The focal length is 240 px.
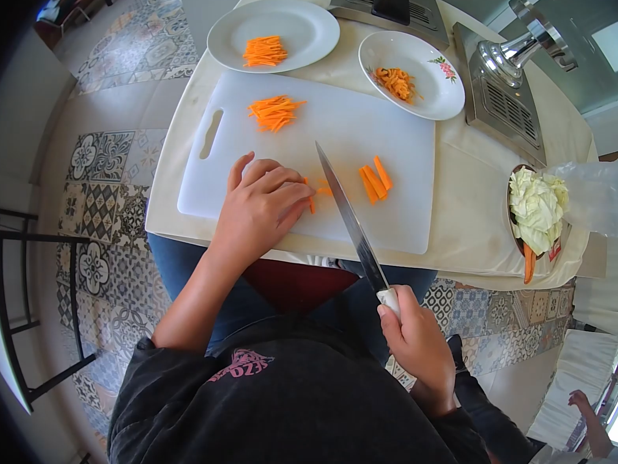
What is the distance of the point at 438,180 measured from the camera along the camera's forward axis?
337mm

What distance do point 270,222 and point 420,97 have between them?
329mm

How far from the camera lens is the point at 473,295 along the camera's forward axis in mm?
1104

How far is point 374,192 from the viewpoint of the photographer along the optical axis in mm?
309

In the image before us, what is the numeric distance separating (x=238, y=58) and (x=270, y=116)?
136 mm

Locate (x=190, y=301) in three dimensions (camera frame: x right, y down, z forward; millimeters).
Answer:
(-144, 80, 256)

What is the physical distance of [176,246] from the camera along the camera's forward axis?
344 millimetres

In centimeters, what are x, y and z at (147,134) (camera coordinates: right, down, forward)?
(-86.8, -50.9, 99.7)

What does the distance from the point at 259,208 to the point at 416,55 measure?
42.0 centimetres

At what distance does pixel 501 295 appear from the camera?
1136 mm

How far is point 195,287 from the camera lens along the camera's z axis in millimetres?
258

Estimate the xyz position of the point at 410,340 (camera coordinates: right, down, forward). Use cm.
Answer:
(10.5, 11.6, 22.1)

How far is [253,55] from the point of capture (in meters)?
0.295

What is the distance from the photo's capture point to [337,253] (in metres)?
0.303

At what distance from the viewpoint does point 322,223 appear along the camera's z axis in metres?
0.301

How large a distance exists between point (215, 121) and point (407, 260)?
34.3 cm

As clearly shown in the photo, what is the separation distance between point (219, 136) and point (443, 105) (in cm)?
35.9
